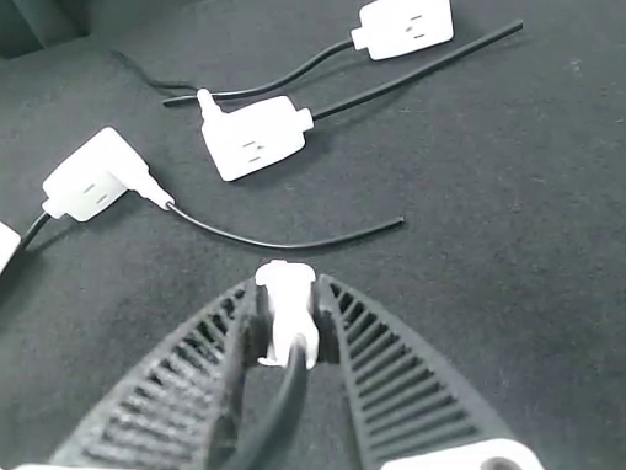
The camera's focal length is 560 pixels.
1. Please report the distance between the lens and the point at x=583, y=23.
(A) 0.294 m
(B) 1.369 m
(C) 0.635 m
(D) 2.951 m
(A) 0.294 m
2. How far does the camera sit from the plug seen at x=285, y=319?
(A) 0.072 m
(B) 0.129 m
(B) 0.129 m
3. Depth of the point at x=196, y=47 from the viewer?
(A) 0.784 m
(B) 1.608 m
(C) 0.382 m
(C) 0.382 m
